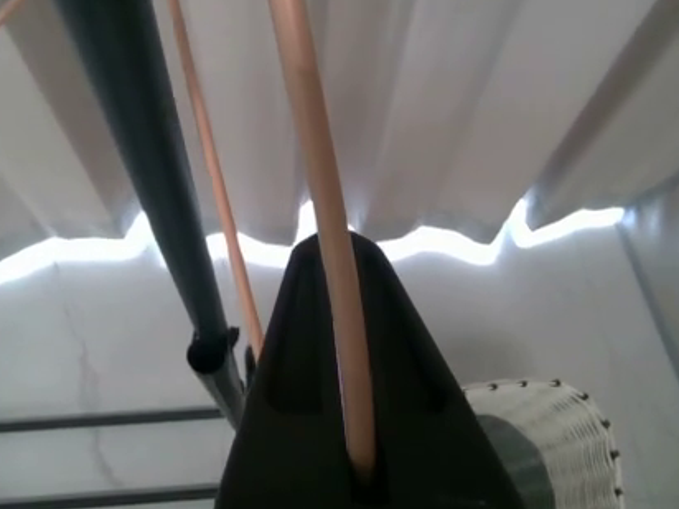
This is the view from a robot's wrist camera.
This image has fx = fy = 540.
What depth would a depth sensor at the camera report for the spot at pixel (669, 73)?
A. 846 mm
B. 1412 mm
A
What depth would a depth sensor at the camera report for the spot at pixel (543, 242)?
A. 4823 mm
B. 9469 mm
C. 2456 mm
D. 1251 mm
D
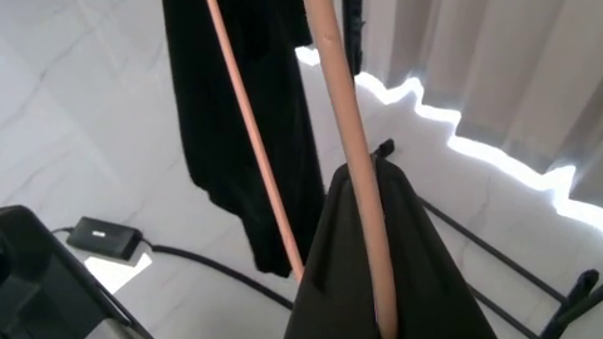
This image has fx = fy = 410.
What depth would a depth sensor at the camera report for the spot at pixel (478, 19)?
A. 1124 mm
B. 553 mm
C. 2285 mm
A
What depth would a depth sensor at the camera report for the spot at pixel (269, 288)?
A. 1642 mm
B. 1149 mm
B
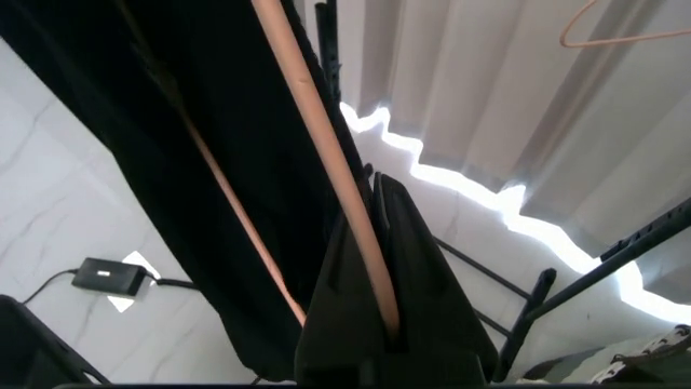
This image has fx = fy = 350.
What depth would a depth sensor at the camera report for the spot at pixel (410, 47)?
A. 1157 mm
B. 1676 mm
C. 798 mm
A
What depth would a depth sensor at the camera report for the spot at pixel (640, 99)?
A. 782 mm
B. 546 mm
A
